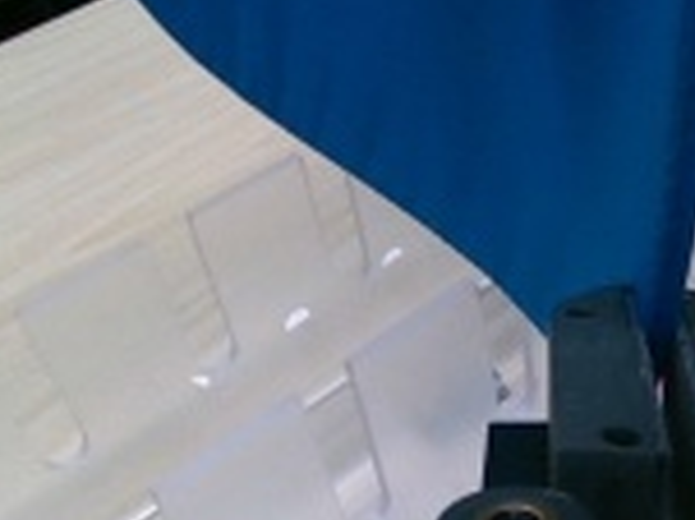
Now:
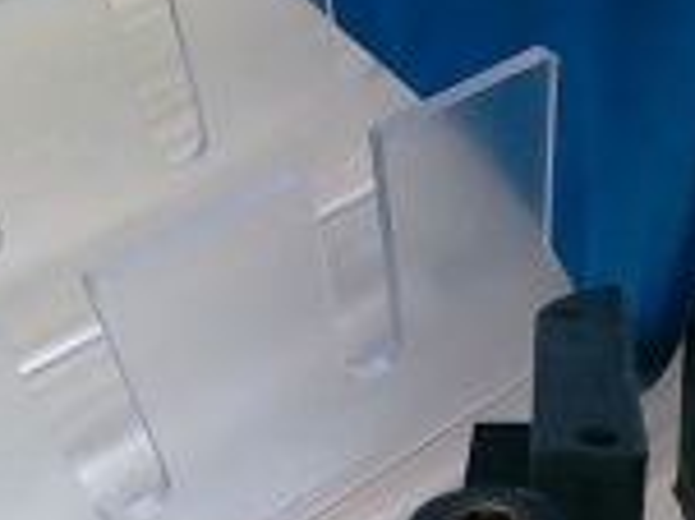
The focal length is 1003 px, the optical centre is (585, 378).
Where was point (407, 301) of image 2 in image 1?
[388, 468]
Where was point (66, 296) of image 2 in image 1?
[133, 479]
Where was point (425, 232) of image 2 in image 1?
[394, 418]
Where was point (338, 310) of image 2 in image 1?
[334, 483]
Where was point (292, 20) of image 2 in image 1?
[295, 245]
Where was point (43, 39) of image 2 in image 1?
[109, 288]
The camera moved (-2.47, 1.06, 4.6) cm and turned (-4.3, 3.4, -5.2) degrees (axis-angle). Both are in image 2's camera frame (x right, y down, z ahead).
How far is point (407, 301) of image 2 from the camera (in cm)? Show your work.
Match in image 1: (388, 468)
Lens distortion: small
With the camera's turn undone = (388, 468) rotated by (4.3, -3.4, 5.2) degrees = (322, 372)
Disparity in x = 322 - 407 = -85 px
Pixels from centre = 322 - 585 = -263 px
Depth = (focal length * move right - pixels from centre * move ahead) / disparity = (1003 * (-2.47) - (-263) * 4.6) / (-85) = (-2477.41 - (-1209.8)) / (-85) = -1267.61 / (-85) = 14.9 cm
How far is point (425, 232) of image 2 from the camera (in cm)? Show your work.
Match in image 1: (394, 418)
Lens distortion: small
With the camera's turn undone = (394, 418) rotated by (4.3, -3.4, 5.2) degrees = (332, 322)
Disparity in x = 332 - 425 = -93 px
Pixels from centre = 332 - 585 = -253 px
Depth = (focal length * move right - pixels from centre * move ahead) / disparity = (1003 * (-2.47) - (-253) * 4.6) / (-93) = (-2477.41 - (-1163.8)) / (-93) = -1313.61 / (-93) = 14.1 cm
